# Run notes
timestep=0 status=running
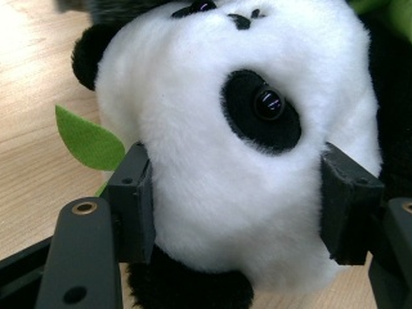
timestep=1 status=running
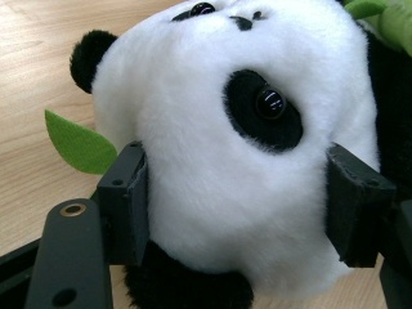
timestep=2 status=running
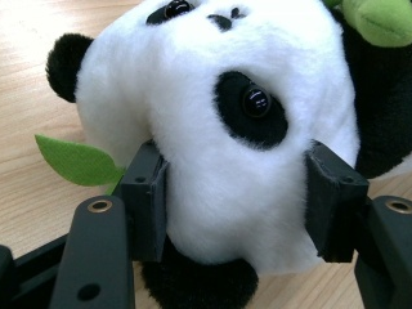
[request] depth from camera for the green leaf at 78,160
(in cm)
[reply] 11.1 centimeters.
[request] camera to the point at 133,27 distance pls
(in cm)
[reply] 9.3 centimeters.
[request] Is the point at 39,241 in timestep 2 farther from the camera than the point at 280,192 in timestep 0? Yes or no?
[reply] Yes.
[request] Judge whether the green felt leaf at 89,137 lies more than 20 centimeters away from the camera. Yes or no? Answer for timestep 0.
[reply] No.
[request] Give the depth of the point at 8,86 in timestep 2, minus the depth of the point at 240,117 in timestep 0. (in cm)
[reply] 10.0 centimeters.
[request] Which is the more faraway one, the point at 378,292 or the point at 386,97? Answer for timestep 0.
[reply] The point at 386,97.
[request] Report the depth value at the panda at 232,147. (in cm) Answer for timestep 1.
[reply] 7.4 centimeters.
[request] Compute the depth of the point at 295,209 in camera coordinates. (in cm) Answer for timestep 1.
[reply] 7.7 centimeters.
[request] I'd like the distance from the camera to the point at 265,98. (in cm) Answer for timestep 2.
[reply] 8.1 centimeters.
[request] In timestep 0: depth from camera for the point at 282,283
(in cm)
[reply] 8.5 centimeters.
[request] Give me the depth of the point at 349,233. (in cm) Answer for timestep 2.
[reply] 7.1 centimeters.
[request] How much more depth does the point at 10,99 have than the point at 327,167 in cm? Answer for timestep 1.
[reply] 8.4 centimeters.
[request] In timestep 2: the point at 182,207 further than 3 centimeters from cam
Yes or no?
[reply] Yes.
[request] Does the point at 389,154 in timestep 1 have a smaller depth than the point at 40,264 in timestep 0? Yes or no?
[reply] No.
